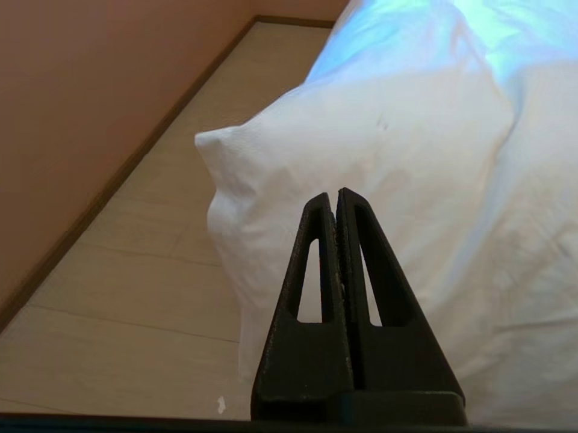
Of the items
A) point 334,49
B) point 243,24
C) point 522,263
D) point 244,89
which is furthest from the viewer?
point 243,24

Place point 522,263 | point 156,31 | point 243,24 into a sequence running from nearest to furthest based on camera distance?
point 522,263, point 156,31, point 243,24

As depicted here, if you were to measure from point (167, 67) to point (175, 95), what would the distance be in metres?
0.115

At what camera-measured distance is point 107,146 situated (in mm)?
1143

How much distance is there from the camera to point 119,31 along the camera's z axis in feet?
3.702

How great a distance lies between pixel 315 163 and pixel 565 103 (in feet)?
0.900

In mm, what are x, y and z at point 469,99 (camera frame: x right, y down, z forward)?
(187, -121, 400)

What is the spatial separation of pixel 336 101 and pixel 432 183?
0.129 m

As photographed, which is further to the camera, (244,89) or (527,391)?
(244,89)

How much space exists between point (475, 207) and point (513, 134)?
0.283 feet

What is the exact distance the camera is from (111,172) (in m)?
1.178

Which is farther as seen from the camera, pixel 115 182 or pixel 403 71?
pixel 115 182

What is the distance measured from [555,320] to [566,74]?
0.870 ft

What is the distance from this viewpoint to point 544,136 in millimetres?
382

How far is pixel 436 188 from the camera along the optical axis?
0.376 m

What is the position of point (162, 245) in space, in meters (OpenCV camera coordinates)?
(-0.332, 0.078, 1.037)

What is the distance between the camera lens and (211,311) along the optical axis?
2.929 feet

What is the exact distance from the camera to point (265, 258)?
0.434m

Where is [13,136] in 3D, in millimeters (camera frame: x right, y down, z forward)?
(-573, -167, 828)

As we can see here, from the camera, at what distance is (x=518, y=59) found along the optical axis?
0.460 m

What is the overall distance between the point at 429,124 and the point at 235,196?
21.7cm

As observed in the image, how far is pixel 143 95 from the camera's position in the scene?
1.295 meters
